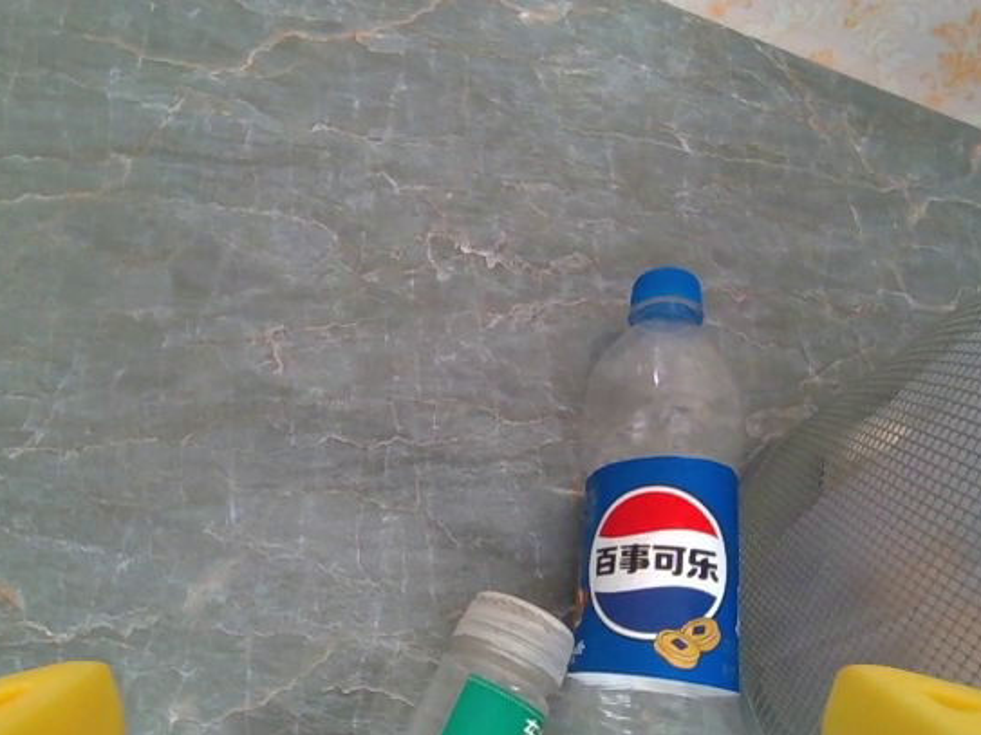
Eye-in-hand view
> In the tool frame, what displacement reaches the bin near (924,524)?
12.5 cm right, 3.5 cm down, 9.7 cm forward
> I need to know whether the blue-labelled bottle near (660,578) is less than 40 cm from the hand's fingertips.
Yep
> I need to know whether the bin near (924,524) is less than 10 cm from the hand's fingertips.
Nope
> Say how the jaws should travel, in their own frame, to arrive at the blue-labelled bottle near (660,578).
6.3 cm right, 7.4 cm down, 12.4 cm forward
